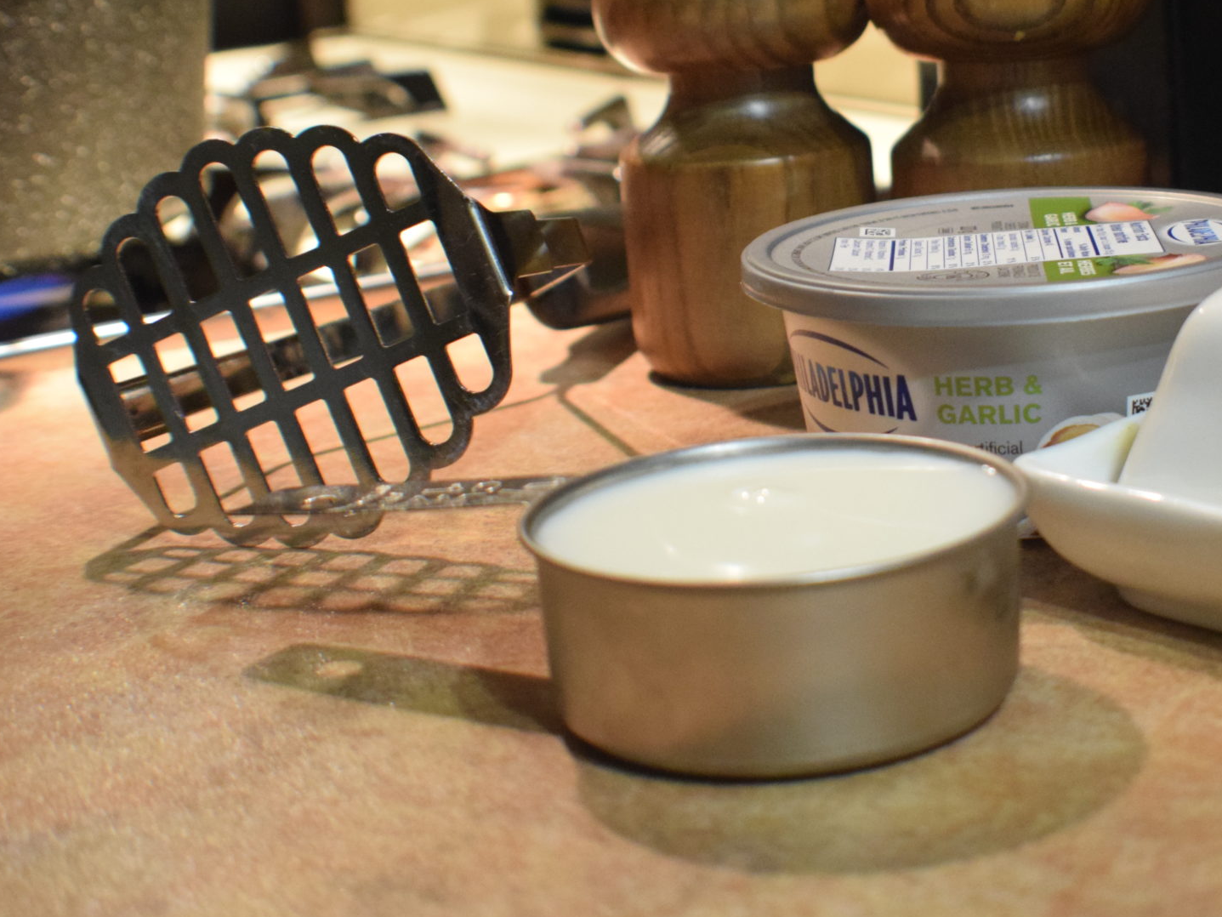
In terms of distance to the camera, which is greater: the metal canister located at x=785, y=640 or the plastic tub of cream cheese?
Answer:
Out of the metal canister located at x=785, y=640 and the plastic tub of cream cheese, the one further from the camera is the plastic tub of cream cheese.
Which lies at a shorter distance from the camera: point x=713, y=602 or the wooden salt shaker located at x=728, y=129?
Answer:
Between point x=713, y=602 and the wooden salt shaker located at x=728, y=129, the lens is nearest to point x=713, y=602.
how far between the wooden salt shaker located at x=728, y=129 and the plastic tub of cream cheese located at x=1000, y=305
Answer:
The wooden salt shaker located at x=728, y=129 and the plastic tub of cream cheese located at x=1000, y=305 sit about 5.7 in from each other.
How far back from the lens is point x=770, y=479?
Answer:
The image puts point x=770, y=479 at a depth of 19.2 in.
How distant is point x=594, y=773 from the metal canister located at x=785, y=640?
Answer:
Point x=594, y=773 lies at a distance from the metal canister located at x=785, y=640 of about 1.9 in.
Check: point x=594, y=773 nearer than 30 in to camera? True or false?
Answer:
true
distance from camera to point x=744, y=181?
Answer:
The depth of point x=744, y=181 is 25.3 in.
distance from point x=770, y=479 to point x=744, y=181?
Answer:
Going straight from point x=770, y=479 to point x=744, y=181 covers 6.5 in.
